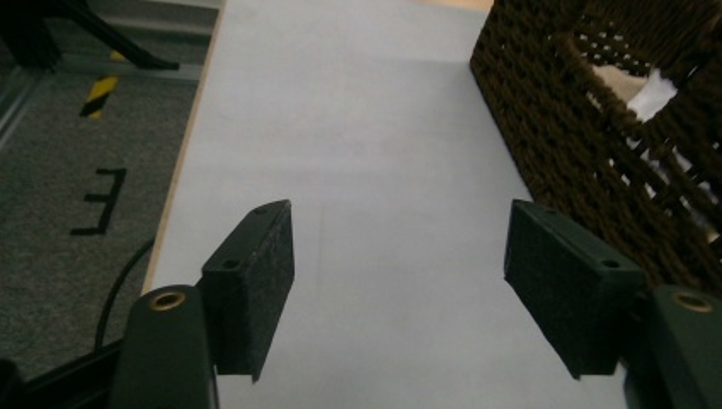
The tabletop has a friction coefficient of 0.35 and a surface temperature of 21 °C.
Which one is more distant from the lens: point column 351, row 111 or point column 355, row 28?
Answer:
point column 355, row 28
Estimate the camera's range to point column 114, row 304. Use millimetres. A rough figure will do. Just the number.
Answer:
739
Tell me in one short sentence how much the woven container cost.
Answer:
The photo can't show what it cost.
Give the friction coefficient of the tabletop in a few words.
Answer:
0.35
which one is more distant point column 145, row 62 or the basket wall at column 562, row 128
Answer:
point column 145, row 62
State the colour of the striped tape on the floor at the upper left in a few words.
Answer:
Yellow and black
Give me the direct distance from the basket wall at column 562, row 128 to point column 355, row 28. Use millimetres. A rough figure will do. Just the number.
Answer:
201
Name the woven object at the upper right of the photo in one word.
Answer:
Basket
